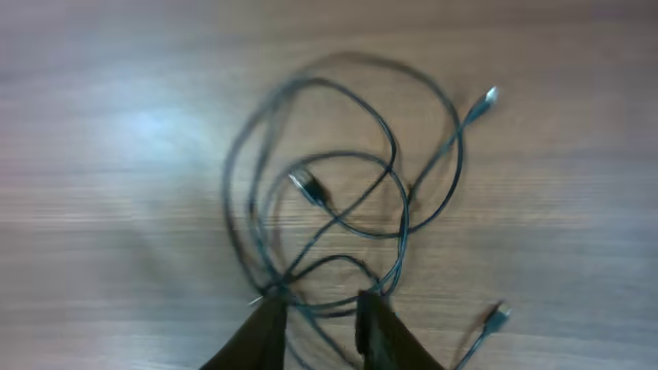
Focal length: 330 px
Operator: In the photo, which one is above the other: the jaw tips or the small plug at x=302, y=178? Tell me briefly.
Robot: In the photo, the small plug at x=302, y=178 is above the jaw tips.
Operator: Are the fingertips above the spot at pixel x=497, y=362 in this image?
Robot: Yes.
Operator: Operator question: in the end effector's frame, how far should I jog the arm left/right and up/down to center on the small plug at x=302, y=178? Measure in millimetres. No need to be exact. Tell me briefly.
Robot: The gripper should go 20 mm left and 38 mm down.
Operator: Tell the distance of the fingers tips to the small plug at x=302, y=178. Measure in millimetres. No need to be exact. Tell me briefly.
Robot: 185 mm, roughly.
